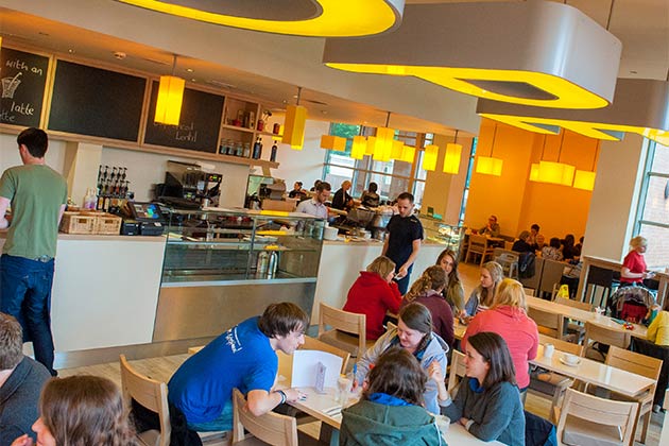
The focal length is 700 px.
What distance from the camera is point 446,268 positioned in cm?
640

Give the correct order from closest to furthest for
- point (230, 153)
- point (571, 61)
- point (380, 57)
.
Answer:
point (571, 61)
point (380, 57)
point (230, 153)

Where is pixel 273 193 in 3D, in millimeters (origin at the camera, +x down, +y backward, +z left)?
(-506, -12117, 1059)

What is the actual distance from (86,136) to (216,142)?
1.92 metres

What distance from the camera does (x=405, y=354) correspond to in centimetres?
290

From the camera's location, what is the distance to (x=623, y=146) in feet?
37.0

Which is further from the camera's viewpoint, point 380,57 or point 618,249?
point 618,249

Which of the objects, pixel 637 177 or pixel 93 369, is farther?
pixel 637 177

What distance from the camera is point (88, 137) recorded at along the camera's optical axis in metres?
7.98

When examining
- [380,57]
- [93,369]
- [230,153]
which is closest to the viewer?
[380,57]

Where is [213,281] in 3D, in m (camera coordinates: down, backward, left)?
(0.51, -6.09, 1.05)

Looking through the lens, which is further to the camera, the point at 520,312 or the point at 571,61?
the point at 520,312

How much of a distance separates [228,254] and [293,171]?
13678mm

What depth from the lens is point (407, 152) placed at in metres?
11.5

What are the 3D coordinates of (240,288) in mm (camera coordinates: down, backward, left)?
(596, -6375, 857)

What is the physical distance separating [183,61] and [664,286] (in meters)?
7.39

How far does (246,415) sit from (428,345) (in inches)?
47.9

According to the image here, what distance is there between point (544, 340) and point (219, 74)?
13.8ft

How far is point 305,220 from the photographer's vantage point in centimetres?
670

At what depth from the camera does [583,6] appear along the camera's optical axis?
6078mm

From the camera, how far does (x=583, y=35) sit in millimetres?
3816

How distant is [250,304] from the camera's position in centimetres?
650

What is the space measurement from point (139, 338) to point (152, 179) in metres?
3.89
